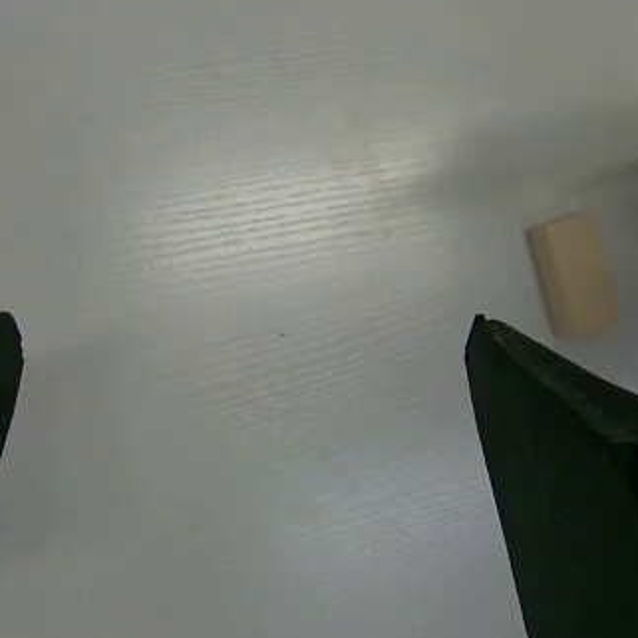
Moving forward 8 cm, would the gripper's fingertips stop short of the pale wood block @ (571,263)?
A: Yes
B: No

A

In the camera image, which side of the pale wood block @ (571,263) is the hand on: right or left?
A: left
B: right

A

